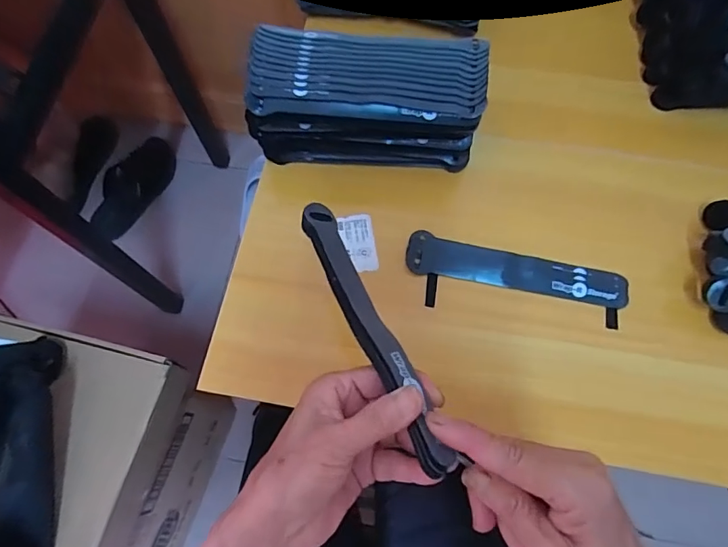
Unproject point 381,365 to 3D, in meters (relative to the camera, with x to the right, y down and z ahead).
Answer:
(0.010, 0.052, 0.263)

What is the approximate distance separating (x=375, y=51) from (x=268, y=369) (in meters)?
0.296

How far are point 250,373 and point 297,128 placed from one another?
22.3 centimetres

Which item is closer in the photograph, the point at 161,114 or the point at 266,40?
the point at 266,40

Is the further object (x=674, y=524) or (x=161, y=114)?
(x=161, y=114)

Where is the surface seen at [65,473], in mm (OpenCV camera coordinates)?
(-323, 216, 501)

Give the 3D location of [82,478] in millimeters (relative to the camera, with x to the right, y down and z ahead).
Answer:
(-310, 226, 509)

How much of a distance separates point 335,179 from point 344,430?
1.123 ft

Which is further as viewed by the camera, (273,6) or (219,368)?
(273,6)

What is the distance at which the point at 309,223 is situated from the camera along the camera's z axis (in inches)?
13.06

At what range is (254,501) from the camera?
23.3 centimetres

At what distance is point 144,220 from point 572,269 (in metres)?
0.886

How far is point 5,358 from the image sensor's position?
507 mm

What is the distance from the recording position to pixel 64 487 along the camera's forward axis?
19.56 inches

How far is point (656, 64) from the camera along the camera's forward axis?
49.3 cm

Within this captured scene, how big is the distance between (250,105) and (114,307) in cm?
71.1

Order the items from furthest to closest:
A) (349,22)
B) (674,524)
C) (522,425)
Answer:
(674,524) → (349,22) → (522,425)

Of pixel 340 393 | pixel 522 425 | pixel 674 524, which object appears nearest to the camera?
pixel 340 393

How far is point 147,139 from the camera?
1074 mm

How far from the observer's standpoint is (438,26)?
53.3 cm

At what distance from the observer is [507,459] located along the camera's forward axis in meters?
0.223

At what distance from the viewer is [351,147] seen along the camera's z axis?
44.9cm

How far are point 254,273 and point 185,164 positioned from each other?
765 mm
